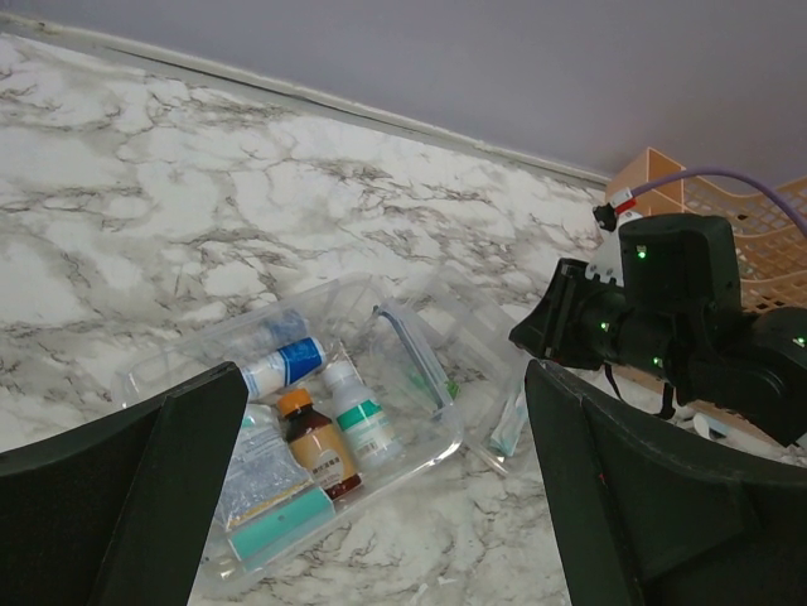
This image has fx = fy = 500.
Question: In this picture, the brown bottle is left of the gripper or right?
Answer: Left

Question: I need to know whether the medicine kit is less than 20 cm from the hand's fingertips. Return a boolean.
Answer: False

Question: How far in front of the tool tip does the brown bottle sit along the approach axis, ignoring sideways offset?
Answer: ~11 cm

